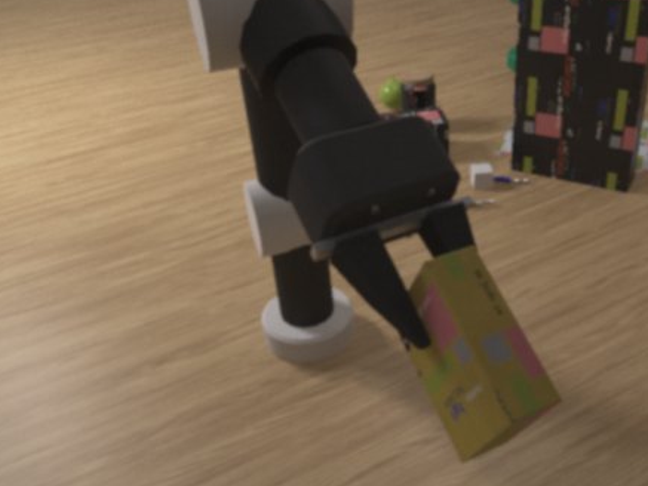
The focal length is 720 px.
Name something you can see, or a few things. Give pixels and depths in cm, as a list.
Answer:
- box (475, 356): 31.9 cm

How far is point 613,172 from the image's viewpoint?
109.0 cm

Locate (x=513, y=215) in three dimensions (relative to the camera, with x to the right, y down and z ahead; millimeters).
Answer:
(291, -42, 1074)

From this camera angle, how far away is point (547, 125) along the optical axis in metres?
1.112

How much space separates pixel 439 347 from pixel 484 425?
4.3 cm

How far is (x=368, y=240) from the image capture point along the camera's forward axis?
0.370 m

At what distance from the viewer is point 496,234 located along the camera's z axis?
1036mm

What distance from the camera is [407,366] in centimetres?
83.0

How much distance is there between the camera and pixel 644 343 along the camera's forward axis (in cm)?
81.7

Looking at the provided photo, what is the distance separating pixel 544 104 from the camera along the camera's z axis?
109.7 centimetres

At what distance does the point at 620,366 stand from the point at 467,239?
50.4 cm

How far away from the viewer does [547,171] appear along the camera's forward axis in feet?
3.785

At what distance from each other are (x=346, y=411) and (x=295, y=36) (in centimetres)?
48.2

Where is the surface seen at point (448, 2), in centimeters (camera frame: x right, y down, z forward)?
(36.8, -70.9, 207.0)
